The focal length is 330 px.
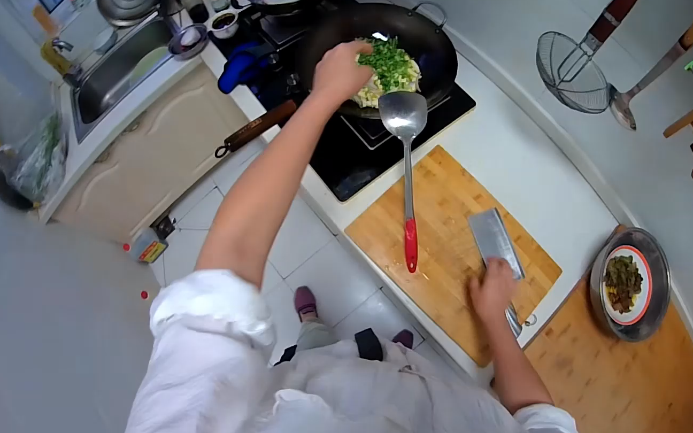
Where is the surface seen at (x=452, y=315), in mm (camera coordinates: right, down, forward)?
(218, 207, 635)

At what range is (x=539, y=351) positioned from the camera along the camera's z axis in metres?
0.617

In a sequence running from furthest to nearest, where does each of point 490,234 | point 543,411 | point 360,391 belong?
point 490,234 → point 543,411 → point 360,391

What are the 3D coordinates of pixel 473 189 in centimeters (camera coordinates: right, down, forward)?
(28.6, -6.2, 70.5)

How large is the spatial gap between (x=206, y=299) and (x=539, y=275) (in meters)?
0.687

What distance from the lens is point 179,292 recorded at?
229 millimetres

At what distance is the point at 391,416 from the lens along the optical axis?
207 millimetres

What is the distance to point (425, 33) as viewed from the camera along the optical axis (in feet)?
2.232

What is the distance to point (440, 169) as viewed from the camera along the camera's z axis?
0.718 metres

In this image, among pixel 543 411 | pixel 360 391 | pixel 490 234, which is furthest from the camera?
pixel 490 234

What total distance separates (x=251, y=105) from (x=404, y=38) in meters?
0.424

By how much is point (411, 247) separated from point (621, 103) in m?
0.491

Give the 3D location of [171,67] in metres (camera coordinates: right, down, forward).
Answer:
(-0.575, -0.472, 0.867)

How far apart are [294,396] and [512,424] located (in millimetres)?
198

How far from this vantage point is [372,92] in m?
0.701

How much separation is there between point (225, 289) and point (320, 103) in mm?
243

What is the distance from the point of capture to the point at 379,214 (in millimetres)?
712

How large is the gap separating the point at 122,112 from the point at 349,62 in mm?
910

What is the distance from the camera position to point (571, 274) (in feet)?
2.113

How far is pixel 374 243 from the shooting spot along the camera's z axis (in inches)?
27.29

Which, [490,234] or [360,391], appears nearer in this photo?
[360,391]

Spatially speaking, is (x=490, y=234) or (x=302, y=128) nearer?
(x=302, y=128)
